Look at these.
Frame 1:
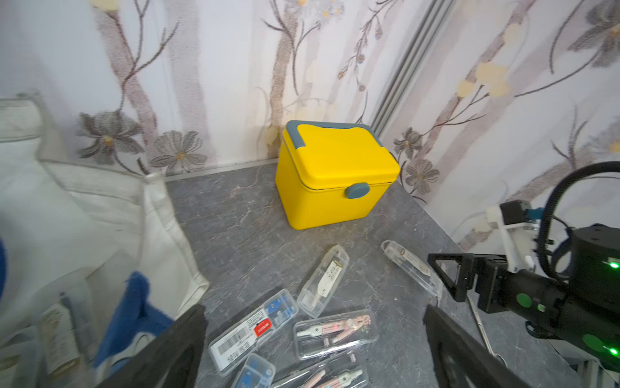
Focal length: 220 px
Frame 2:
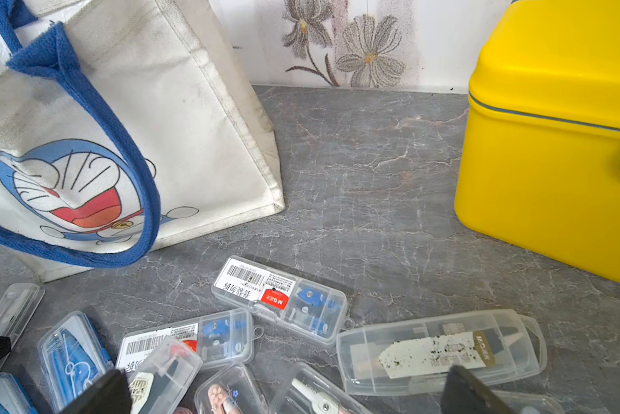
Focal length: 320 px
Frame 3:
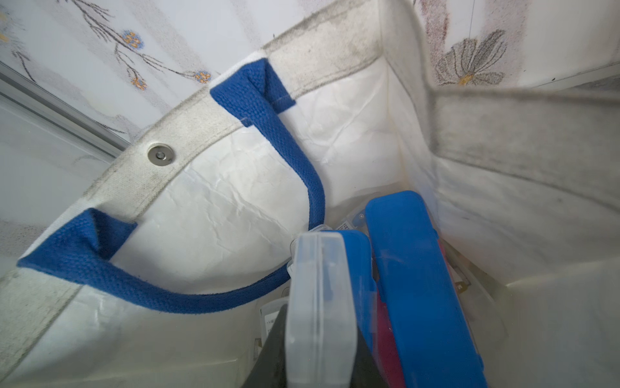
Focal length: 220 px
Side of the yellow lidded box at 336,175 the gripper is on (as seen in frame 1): left
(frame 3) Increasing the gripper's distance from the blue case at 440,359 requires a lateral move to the left.
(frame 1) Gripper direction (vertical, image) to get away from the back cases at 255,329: up.
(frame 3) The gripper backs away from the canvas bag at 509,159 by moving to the left.
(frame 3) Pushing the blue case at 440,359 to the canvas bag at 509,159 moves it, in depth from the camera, closer
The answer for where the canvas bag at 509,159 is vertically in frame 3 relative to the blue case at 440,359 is up.
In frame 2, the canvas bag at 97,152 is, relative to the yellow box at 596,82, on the left.
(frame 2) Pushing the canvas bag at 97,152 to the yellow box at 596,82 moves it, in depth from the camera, closer
